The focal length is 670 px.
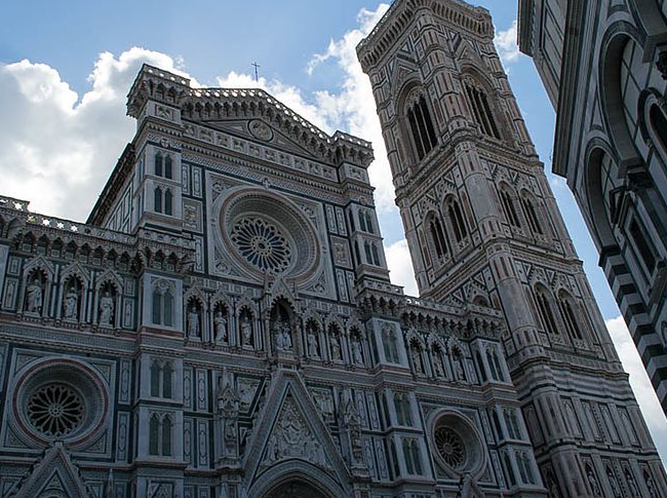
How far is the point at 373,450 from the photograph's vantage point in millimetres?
23122

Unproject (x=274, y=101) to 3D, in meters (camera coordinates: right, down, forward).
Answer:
(-2.79, -6.96, 31.55)

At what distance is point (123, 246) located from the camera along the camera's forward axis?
72.6ft

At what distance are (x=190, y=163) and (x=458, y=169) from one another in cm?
1750

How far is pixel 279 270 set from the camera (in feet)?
87.6

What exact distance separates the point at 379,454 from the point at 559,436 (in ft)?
32.5

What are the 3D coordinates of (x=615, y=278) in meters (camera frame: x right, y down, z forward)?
(6.86, 0.73, 16.40)

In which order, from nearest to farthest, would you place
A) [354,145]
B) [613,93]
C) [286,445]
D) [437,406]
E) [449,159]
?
[613,93] < [286,445] < [437,406] < [354,145] < [449,159]

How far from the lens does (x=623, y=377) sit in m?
33.1

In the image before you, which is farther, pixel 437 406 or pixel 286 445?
pixel 437 406

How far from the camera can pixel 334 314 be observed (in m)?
25.9

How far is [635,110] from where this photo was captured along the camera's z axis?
45.0ft

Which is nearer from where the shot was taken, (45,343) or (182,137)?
(45,343)

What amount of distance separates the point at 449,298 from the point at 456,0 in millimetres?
23998

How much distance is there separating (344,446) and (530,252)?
17416 millimetres

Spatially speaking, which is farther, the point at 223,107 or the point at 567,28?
the point at 223,107

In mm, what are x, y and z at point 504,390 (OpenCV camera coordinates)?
(7038, 5841, 27629)

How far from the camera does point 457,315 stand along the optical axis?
2932 centimetres

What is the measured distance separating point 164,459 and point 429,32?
116 feet

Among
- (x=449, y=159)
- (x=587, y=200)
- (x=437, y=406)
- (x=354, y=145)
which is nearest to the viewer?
(x=587, y=200)

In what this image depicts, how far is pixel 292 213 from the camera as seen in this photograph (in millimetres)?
28463

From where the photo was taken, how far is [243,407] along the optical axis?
21513 millimetres

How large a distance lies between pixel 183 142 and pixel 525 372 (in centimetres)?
1833
